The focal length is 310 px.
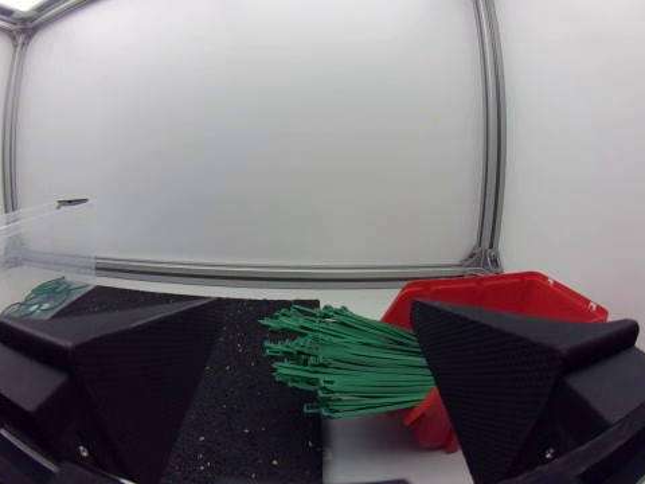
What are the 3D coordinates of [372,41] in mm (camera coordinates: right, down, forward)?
(106, -414, 527)

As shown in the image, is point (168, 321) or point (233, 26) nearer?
point (168, 321)

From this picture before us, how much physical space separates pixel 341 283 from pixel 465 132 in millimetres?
419

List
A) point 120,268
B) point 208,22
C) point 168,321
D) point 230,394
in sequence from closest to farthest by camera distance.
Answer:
point 168,321
point 230,394
point 208,22
point 120,268

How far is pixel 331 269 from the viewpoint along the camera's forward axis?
0.616 metres

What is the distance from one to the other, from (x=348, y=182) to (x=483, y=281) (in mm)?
357

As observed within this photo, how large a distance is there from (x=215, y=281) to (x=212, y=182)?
0.207m

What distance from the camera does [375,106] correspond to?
1.858 ft

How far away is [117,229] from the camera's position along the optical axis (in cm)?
62.0

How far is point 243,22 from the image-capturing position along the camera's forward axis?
509 mm

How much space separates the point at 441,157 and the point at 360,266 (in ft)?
0.943

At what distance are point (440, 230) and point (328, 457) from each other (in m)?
0.527

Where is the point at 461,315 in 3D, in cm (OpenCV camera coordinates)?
(3.6, 2.0, 7.3)

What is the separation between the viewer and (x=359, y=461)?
8.69 inches

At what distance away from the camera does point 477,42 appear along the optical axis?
0.520 meters

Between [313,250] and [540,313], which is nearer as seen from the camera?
[540,313]

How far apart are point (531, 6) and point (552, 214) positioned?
0.407 m

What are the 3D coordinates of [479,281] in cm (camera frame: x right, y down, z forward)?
(18.2, 4.8, 32.2)

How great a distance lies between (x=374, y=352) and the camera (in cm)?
25.8

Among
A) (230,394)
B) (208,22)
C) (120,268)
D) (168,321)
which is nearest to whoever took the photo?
(168,321)

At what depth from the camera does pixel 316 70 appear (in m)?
0.545

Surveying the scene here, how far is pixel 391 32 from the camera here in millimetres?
521
